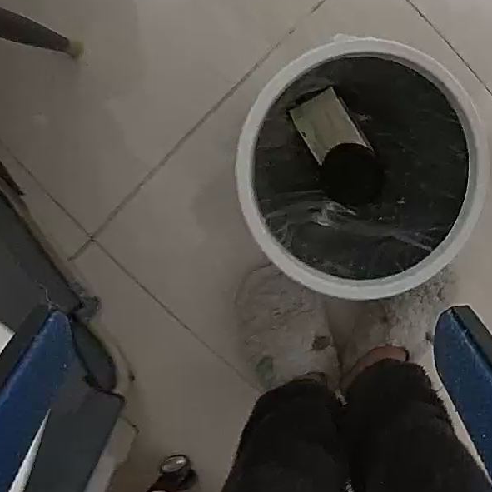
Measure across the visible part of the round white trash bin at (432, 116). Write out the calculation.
True size ≈ 23.3 cm
Opposite edges: (303, 285), (419, 52)
Apparent size = √((419 - 303)² + (285 - 52)²) = 260 px
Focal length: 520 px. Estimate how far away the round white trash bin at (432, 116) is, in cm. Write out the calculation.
Depth = focal length · true size / apparent size = 520 · 23.3 / 260 = 46.6 cm
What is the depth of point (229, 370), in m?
0.727
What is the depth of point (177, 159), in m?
0.700
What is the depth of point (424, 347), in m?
0.692
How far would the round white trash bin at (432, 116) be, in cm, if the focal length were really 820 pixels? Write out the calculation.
Depth = focal length · true size / apparent size = 820 · 23.3 / 260 = 73.5 cm
